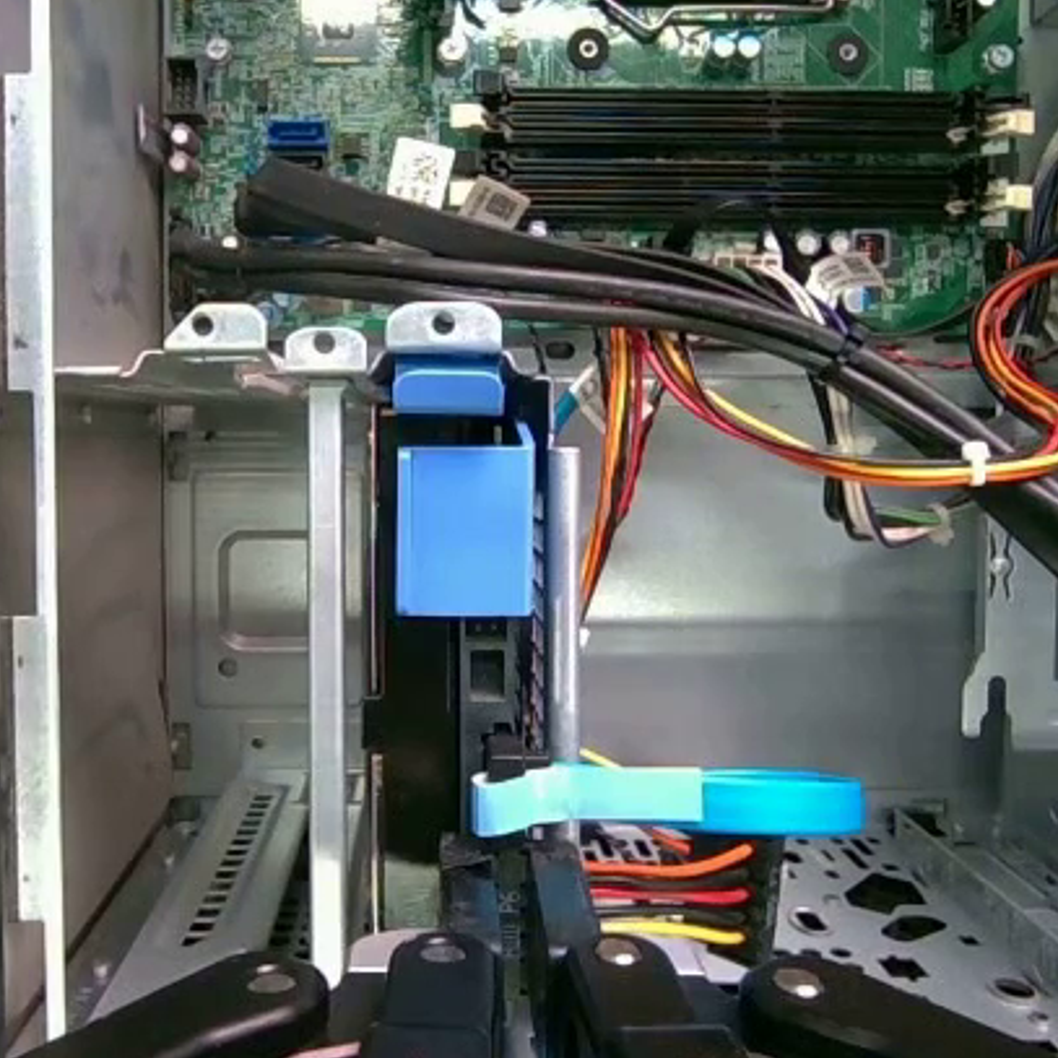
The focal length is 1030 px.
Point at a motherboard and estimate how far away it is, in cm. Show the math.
Pixel: (736, 42)
Opposite edges: (165, 88), (1015, 88)
Apparent size = 1015 − 165 = 850 px
True size ≈ 24.2 cm
Depth = focal length × true size ÷ apparent size = 1030 × 24.2 ÷ 850 = 29.3 cm
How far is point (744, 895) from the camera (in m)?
0.169
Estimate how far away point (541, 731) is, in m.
0.167
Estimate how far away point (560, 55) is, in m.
0.291
